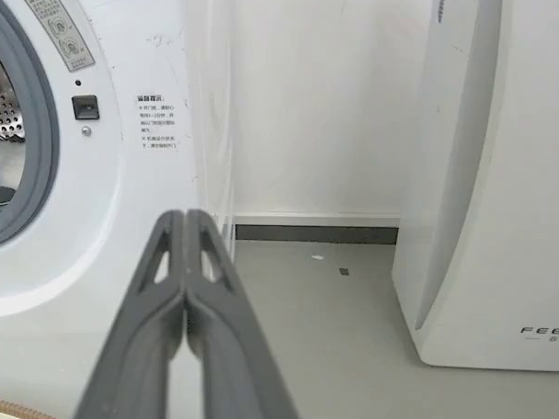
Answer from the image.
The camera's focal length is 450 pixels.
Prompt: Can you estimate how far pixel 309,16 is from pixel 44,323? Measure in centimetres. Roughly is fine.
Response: 66 centimetres.

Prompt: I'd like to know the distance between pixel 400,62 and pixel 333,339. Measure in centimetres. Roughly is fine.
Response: 50 centimetres.

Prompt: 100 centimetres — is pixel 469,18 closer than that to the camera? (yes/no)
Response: Yes.

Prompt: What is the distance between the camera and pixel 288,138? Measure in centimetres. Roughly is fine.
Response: 93 centimetres.

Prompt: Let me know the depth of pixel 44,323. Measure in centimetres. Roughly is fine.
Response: 48 centimetres.

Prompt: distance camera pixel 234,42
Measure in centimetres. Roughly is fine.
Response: 83 centimetres.

